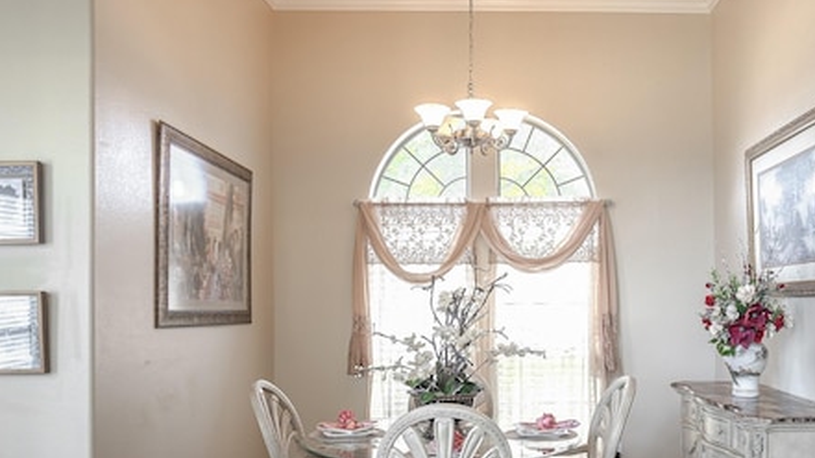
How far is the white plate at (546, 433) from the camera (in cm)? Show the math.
Edges: (514, 432), (576, 434)
Real span ≈ 29.1 cm
Span in the image = √((576 − 514)² + (434 − 432)²) = 62 px
Focal length ≈ 630 px
Depth = focal length × real span ÷ span in the image = 630 × 29.1 ÷ 62 = 295.7 cm
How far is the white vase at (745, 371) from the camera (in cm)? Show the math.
Edges: (750, 344), (750, 398)
Real span ≈ 26.7 cm
Span in the image = 398 − 344 = 54 px
Depth = focal length × real span ÷ span in the image = 630 × 26.7 ÷ 54 = 311.5 cm
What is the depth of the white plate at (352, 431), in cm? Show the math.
Edges: (316, 430), (381, 429)
Real span ≈ 31.0 cm
Span in the image = √((381 − 316)² + (430 − 429)²) = 65 px
Depth = focal length × real span ÷ span in the image = 630 × 31.0 ÷ 65 = 300.5 cm
